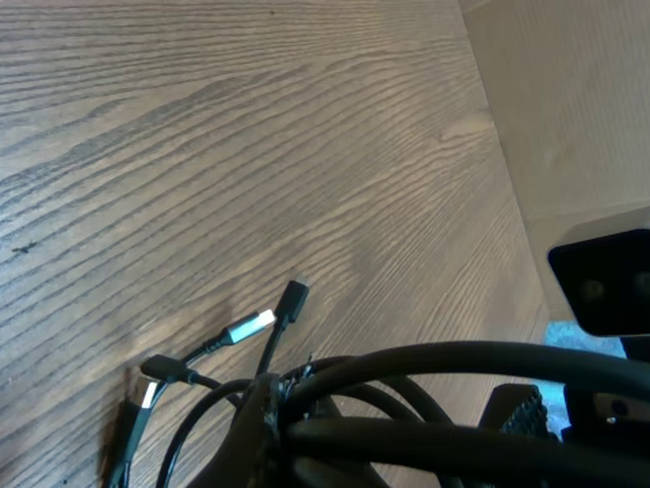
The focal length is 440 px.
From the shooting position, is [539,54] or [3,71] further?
[539,54]

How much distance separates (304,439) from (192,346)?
20.3 cm

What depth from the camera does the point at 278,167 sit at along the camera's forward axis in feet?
1.10

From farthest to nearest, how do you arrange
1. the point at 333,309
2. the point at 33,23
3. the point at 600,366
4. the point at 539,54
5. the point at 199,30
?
the point at 539,54
the point at 333,309
the point at 199,30
the point at 33,23
the point at 600,366

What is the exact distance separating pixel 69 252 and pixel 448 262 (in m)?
0.44

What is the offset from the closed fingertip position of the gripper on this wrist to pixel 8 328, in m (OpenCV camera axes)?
(-0.132, 0.003, 0.088)

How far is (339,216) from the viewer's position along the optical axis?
0.39 metres

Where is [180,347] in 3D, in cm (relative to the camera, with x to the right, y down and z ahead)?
(-8.3, 6.0, 24.8)

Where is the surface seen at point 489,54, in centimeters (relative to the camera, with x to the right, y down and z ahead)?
(27.7, -32.0, 76.0)

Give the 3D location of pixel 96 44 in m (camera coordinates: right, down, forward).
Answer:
(-0.126, -0.110, 0.234)

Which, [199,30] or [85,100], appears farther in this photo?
[199,30]

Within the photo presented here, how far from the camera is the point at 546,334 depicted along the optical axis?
2.788ft

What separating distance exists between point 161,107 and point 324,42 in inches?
8.16

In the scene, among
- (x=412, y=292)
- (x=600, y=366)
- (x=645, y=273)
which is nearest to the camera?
(x=600, y=366)

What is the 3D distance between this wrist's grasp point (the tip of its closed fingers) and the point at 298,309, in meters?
0.23

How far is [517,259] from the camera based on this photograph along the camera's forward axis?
0.78m

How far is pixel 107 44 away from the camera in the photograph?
239 millimetres

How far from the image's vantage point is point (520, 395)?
0.19 meters

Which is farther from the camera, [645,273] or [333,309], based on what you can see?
[333,309]

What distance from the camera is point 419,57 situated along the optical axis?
1.905 feet

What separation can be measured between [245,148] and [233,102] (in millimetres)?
33

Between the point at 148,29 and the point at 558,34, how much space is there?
671 millimetres

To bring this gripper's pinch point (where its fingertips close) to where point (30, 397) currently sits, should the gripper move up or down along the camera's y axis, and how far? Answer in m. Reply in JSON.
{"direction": "down", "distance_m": 0.034}

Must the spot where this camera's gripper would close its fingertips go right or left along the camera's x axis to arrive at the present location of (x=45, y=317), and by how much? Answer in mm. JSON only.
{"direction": "left", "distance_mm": 123}

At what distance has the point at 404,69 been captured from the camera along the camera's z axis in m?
0.54

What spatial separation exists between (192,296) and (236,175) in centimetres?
9.0

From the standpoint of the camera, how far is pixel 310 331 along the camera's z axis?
1.105 feet
